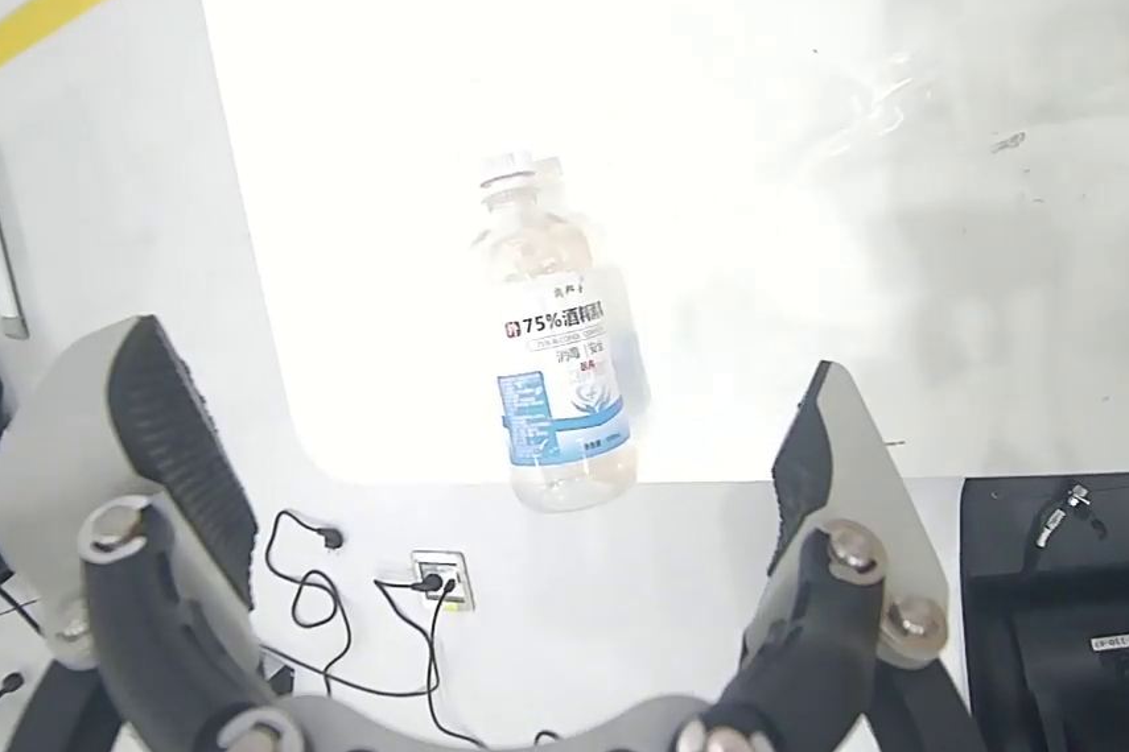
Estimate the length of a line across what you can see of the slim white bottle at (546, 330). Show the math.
True span ≈ 5.5 cm
Opposite edges: (492, 339), (603, 322)
Span in the image = sqrt((603 - 492)^2 + (339 - 322)^2) = 112 px
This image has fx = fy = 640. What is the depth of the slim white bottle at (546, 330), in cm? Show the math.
Distance = focal length * true span / span in the image = 640 * 5.5 / 112 = 31.4 cm
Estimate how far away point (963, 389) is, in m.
0.281
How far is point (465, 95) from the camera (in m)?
0.355
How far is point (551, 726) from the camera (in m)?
1.112
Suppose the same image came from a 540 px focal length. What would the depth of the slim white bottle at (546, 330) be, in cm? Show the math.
Distance = focal length * true span / span in the image = 540 * 5.5 / 112 = 26.5 cm
